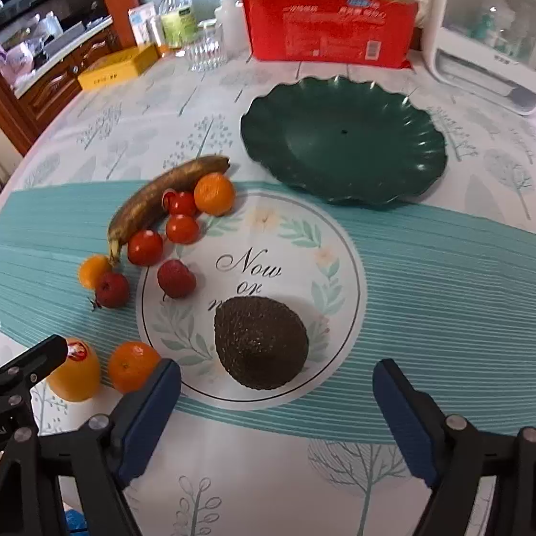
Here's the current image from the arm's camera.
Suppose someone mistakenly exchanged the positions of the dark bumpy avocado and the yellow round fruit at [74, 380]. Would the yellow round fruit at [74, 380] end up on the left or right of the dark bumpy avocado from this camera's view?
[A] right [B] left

A

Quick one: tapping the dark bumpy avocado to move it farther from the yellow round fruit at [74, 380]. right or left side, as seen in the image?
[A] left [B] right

A

